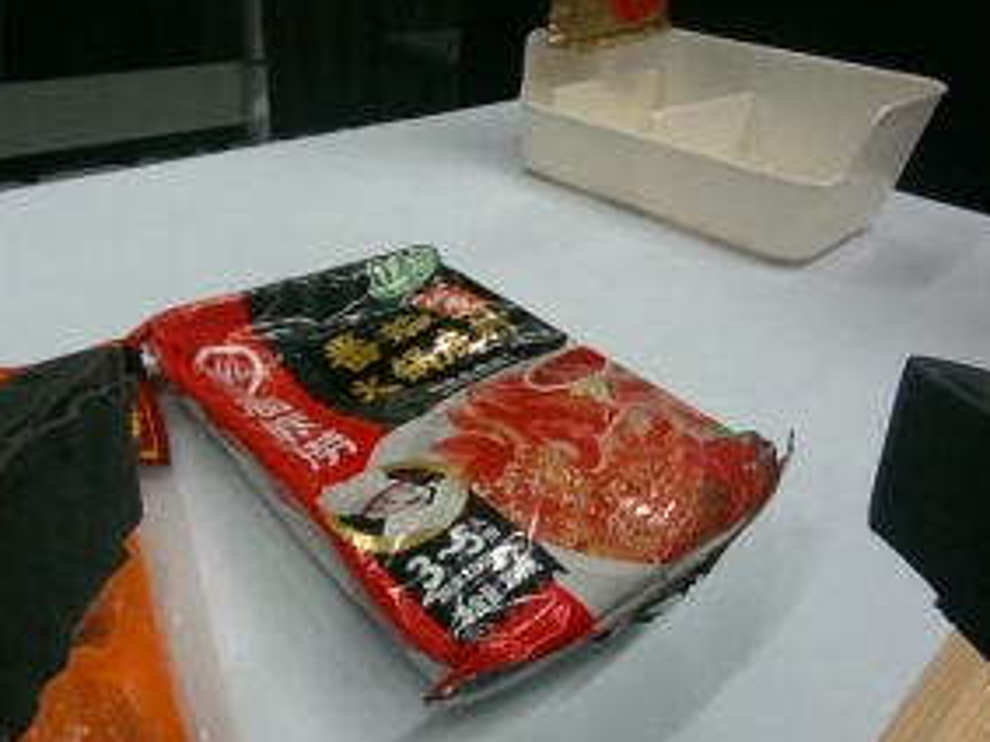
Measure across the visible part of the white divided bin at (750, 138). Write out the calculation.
Actual size ≈ 23.2 cm
Opposite edges: (522, 104), (896, 177)
Size in pixels = √((896 - 522)² + (177 - 104)²) = 381 px
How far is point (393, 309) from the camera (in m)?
0.327
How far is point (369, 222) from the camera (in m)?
0.454
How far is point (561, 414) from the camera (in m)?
0.235
